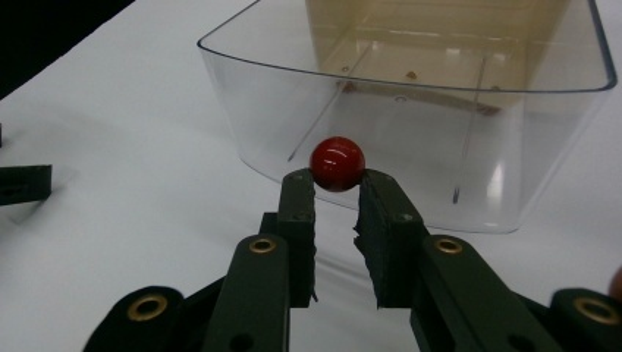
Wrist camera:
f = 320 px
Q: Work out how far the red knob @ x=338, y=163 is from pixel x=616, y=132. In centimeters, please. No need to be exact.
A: ~18 cm
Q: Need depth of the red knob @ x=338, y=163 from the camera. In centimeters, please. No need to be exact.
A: ~10 cm
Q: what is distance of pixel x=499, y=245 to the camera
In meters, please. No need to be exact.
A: ~0.15 m
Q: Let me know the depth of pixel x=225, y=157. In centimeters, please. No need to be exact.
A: ~22 cm
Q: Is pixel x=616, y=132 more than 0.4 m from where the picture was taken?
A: No
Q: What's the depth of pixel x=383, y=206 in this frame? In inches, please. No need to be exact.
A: ~3 in
